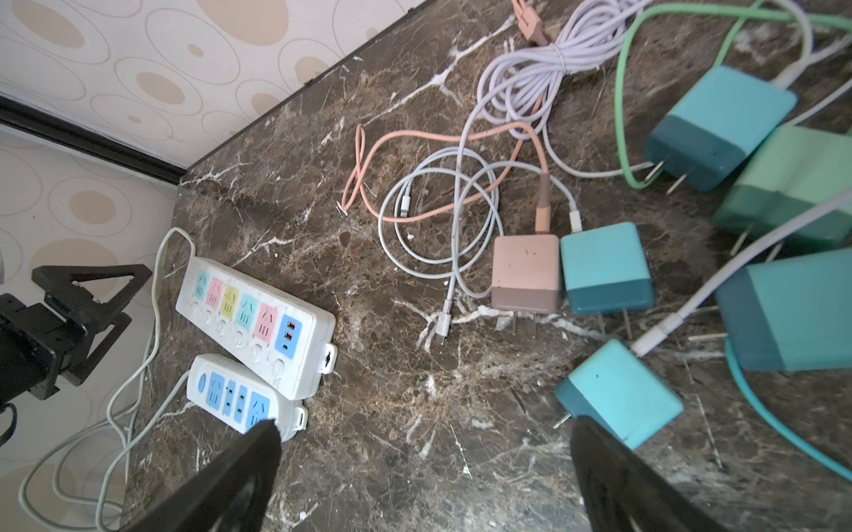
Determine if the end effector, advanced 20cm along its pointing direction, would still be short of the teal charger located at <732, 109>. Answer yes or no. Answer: no
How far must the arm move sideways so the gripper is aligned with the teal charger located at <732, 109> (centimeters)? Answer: right: 15.4cm
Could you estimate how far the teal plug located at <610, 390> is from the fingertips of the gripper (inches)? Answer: 4.5in
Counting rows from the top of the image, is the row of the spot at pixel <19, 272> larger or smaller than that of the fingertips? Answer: smaller
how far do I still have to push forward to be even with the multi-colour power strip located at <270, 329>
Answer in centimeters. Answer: 18.9cm
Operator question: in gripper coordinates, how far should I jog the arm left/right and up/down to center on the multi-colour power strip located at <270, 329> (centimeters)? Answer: left: 15.9cm, down: 11.1cm
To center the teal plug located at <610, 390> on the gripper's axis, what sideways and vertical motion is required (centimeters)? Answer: right: 9.7cm, down: 3.7cm
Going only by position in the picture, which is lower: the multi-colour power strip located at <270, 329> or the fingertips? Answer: the fingertips
